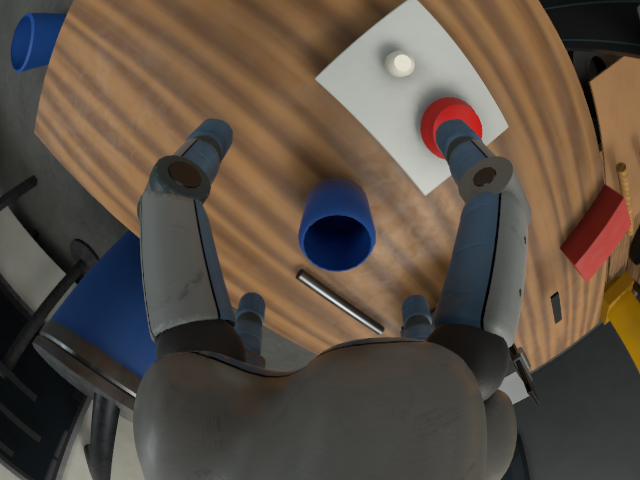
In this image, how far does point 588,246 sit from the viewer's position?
296mm

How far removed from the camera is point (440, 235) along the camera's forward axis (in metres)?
0.372

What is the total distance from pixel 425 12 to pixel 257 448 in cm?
31.0

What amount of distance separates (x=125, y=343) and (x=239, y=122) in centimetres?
82.6

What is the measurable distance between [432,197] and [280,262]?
10.20 inches

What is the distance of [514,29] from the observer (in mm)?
184

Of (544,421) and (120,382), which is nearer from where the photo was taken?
(120,382)

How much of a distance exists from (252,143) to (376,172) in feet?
0.549

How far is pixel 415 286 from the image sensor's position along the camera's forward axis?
0.435m

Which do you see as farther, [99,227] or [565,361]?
[565,361]

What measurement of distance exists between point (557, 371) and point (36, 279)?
5991 millimetres

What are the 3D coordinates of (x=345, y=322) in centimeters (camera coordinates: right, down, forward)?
(5.2, 16.7, 49.9)

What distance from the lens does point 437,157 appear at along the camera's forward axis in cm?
25.3

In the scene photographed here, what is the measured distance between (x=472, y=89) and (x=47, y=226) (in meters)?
2.973

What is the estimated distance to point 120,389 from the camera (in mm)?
536

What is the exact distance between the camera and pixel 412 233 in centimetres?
37.3

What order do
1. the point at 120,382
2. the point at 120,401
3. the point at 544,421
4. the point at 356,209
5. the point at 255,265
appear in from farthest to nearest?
the point at 544,421 > the point at 120,382 > the point at 120,401 > the point at 255,265 > the point at 356,209

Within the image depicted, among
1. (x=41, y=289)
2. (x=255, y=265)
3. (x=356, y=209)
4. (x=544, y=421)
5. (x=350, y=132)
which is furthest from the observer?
(x=544, y=421)

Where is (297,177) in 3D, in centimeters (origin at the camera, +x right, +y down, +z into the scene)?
(-3.0, -8.4, 33.5)

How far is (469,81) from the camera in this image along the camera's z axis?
20.0 centimetres

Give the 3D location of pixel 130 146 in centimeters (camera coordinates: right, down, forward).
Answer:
(-30.0, -14.8, 30.9)

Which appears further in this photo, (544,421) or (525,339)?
(544,421)

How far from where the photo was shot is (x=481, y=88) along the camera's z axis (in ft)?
0.662
